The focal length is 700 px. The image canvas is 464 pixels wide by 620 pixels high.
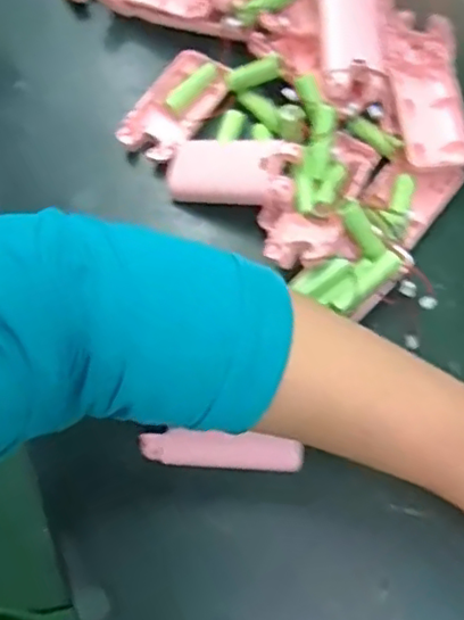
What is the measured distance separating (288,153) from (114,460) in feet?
0.720

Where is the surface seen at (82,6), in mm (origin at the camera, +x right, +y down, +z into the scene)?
(-120, -245, 562)

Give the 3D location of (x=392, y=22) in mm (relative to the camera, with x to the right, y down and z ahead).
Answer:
(115, -206, 490)

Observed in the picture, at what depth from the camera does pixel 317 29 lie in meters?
0.487

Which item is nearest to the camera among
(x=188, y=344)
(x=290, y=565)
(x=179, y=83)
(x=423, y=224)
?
(x=188, y=344)

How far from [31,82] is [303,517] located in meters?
0.380

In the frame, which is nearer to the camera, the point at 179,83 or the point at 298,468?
the point at 298,468

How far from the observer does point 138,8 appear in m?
0.536

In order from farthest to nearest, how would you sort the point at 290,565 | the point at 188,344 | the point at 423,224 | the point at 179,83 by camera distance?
the point at 179,83 > the point at 423,224 > the point at 290,565 > the point at 188,344

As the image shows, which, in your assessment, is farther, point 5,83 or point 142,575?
point 5,83

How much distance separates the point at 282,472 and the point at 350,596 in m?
0.077

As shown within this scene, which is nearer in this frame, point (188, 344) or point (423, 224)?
point (188, 344)

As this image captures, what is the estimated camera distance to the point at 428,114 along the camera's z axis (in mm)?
471

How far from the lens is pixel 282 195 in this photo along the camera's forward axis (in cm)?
44.3

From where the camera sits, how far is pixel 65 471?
0.404 metres

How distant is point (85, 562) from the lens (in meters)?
0.395

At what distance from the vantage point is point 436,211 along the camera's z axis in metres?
0.467

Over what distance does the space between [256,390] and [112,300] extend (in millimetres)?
77

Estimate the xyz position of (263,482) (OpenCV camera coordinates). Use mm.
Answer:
(19, 101, 411)

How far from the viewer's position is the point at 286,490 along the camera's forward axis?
1.341ft

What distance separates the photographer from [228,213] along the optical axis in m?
0.480

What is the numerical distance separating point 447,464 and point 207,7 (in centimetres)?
36.7

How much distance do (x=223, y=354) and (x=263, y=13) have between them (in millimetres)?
293
